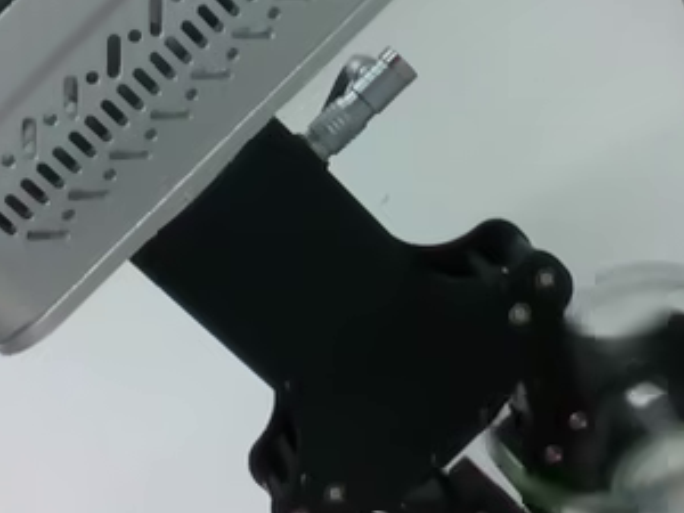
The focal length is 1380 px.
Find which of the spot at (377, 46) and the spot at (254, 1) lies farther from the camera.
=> spot at (377, 46)
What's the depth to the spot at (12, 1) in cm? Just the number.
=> 18.8
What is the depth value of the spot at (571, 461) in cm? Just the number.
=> 32.5
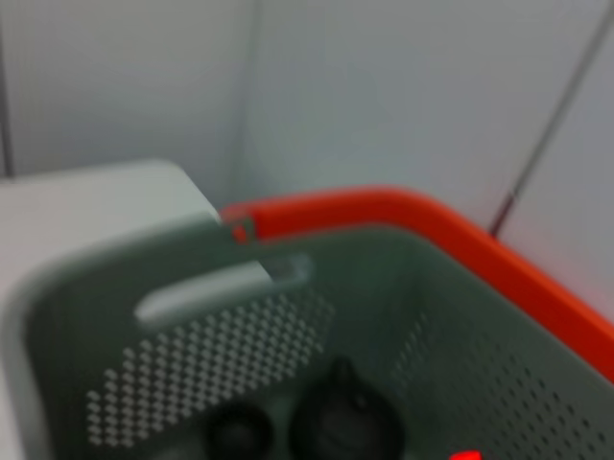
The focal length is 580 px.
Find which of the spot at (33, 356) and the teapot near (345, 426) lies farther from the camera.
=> teapot near (345, 426)
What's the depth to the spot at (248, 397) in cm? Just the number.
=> 41.8
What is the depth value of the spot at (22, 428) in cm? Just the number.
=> 19.4
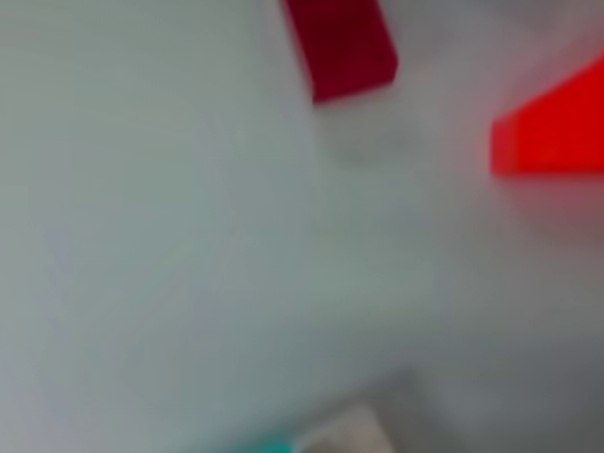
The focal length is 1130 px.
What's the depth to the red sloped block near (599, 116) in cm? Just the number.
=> 20.6
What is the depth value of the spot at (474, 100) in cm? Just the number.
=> 21.5
